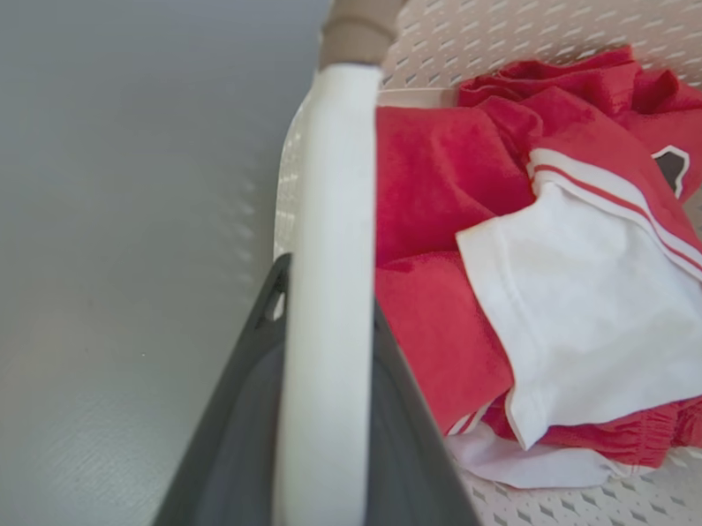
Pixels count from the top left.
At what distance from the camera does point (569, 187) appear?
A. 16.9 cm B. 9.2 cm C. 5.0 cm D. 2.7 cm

A.

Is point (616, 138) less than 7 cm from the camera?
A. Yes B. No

B.

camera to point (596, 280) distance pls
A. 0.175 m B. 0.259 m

A.

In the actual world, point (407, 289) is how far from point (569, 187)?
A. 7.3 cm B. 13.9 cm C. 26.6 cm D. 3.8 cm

A.

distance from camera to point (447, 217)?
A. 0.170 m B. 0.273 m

A.

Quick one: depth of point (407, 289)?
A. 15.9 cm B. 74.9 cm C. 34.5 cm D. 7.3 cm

A.

